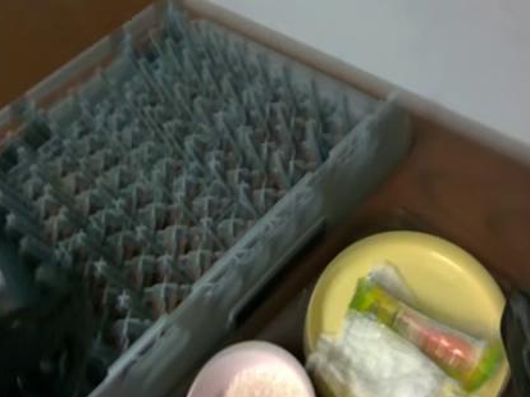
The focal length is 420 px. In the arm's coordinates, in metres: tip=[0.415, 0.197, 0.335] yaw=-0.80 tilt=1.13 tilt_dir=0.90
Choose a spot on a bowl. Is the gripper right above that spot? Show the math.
Bowl: at (254, 354)
Where the gripper would land: below the image
Offset right in the image ~ -0.114 m
Offset up in the image ~ 0.078 m
Image right, in the arm's axes = (cos(yaw), sin(yaw)) = (cos(-0.80), sin(-0.80)) = (0.697, -0.717)
Image up, in the arm's axes = (-sin(yaw), cos(yaw)) = (0.717, 0.697)
Move = offset right * image right + offset up * image up = -0.114 * (0.697, -0.717) + 0.078 * (0.717, 0.697) = (-0.024, 0.136) m
Target = tip + move = (0.415, 0.197) + (-0.024, 0.136) = (0.391, 0.333) m
Length of the move = sqrt((-0.024)**2 + 0.136**2) = 0.138 m
Lined up (within 0.02 m)? 0.138 >= 0.02, so no
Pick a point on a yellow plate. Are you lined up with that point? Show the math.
Yellow plate: at (456, 290)
Where the gripper would land: below the image
Offset right in the image ~ 0.080 m
Offset up in the image ~ 0.136 m
Image right, in the arm's axes = (cos(yaw), sin(yaw)) = (cos(-0.80), sin(-0.80)) = (0.697, -0.717)
Image up, in the arm's axes = (-sin(yaw), cos(yaw)) = (0.717, 0.697)
Move = offset right * image right + offset up * image up = 0.080 * (0.697, -0.717) + 0.136 * (0.717, 0.697) = (0.153, 0.037) m
Target = tip + move = (0.415, 0.197) + (0.153, 0.037) = (0.568, 0.234) m
Length of the move = sqrt(0.153**2 + 0.037**2) = 0.157 m
Lined up (within 0.02 m)? 0.157 >= 0.02, so no
